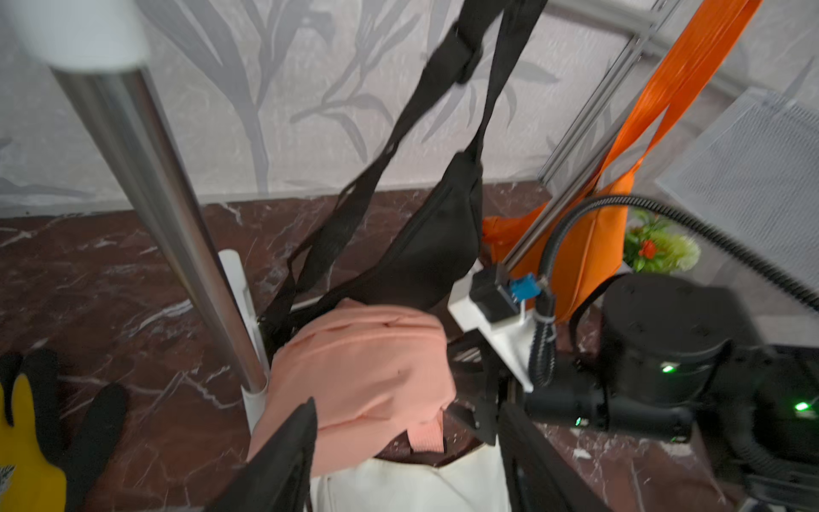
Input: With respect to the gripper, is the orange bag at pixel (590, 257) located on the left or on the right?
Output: I'm going with right.
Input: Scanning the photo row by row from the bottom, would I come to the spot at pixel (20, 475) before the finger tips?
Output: Yes.
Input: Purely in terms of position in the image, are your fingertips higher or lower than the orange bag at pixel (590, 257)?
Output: The fingertips are lower in the image.
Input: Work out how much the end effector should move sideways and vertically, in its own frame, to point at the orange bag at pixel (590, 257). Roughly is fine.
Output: You'd move 22 centimetres right and 7 centimetres down.
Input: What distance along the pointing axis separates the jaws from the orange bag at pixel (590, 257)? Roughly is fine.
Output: 25 centimetres in the pointing direction.
